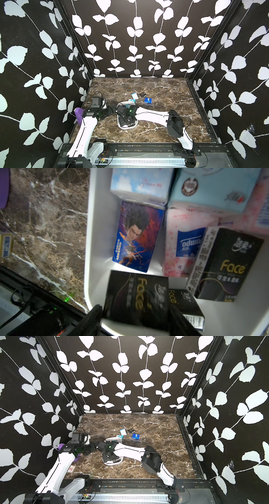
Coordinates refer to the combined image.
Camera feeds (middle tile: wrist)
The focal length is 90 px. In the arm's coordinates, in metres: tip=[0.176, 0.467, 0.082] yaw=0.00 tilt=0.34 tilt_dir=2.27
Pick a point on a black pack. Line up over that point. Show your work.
Black pack: pixel (135, 292)
Where the gripper would land: (133, 307)
Offset right in the picture ≈ 0.003 m
Offset up in the picture ≈ 0.022 m
Picture right, in the arm's axes = (cos(yaw), sin(yaw)) = (cos(0.00), sin(0.00)) = (1.000, 0.000)
Picture up, in the arm's axes = (-sin(yaw), cos(yaw)) = (0.000, 1.000)
Move = offset right × picture right + offset up × picture up = 0.003 × (1.000, 0.000) + 0.022 × (0.000, 1.000) = (0.003, 0.022) m
New position = tip + move = (0.176, 0.467) + (0.003, 0.022) = (0.179, 0.489) m
Distance to move = √(0.003² + 0.022²) = 0.022 m
Already lined up (within 0.02 m)? 0.022 ≥ 0.02, so no
